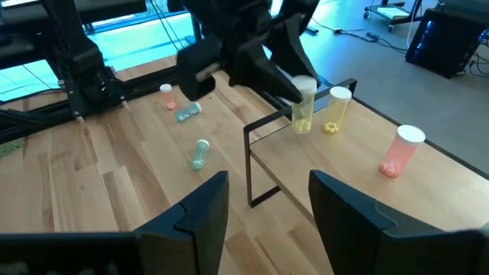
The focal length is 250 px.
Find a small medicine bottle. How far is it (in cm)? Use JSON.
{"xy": [409, 137], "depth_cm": 25.0}
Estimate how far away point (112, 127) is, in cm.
57.8
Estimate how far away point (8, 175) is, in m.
0.480
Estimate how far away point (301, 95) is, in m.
0.260
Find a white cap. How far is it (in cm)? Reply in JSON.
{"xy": [340, 92], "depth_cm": 30.7}
